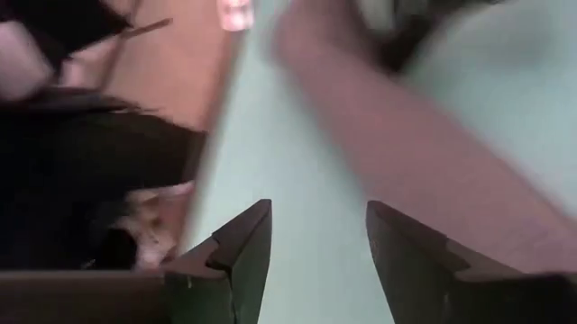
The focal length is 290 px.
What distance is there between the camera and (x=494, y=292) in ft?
0.154

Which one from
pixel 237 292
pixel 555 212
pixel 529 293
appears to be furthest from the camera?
pixel 555 212

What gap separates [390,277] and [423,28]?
0.175m

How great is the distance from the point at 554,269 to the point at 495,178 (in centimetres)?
6.0

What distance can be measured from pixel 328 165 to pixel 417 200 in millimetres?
71

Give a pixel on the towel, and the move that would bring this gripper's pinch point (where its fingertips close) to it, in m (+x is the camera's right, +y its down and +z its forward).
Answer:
(398, 171), offset (0.071, -0.012, 0.108)

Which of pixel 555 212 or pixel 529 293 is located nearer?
pixel 529 293

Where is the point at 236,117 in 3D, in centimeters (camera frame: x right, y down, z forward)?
(-5.1, -4.4, 28.1)

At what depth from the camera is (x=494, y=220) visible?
0.611 feet

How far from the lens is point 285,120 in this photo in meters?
0.263

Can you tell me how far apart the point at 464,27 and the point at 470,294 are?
257 millimetres

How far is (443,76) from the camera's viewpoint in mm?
230

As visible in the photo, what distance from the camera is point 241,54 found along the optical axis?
31.0 cm

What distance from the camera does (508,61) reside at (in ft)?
0.713

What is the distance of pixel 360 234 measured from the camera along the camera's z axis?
0.208 meters

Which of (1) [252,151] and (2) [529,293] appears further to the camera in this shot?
(1) [252,151]

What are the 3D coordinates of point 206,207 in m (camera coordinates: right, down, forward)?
(-0.073, 0.039, 0.256)

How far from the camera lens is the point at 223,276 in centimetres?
5.6
